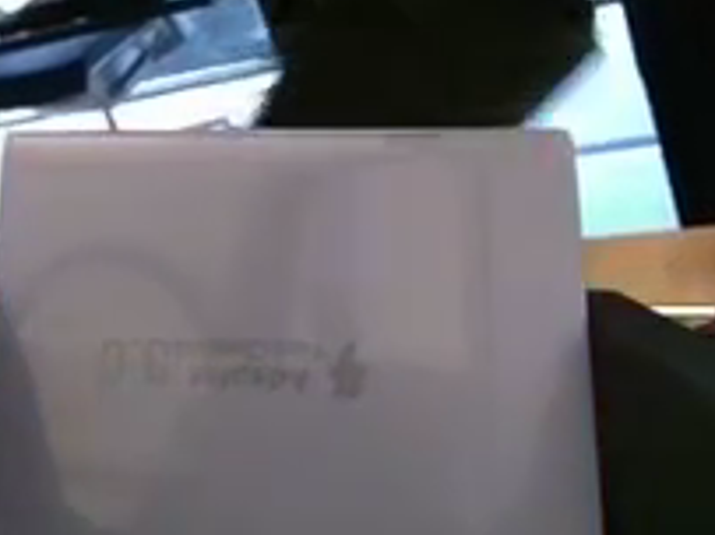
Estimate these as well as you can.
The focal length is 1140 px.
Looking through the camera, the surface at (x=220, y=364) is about 10.3 cm away.
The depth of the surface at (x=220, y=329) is 10.3 cm.
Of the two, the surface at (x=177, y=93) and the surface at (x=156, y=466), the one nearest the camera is the surface at (x=156, y=466).
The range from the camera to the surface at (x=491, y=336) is 10.4 cm.
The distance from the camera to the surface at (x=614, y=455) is 10.0 cm.
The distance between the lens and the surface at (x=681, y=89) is 88.5 cm.
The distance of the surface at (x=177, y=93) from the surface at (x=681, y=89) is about 262.6 cm.
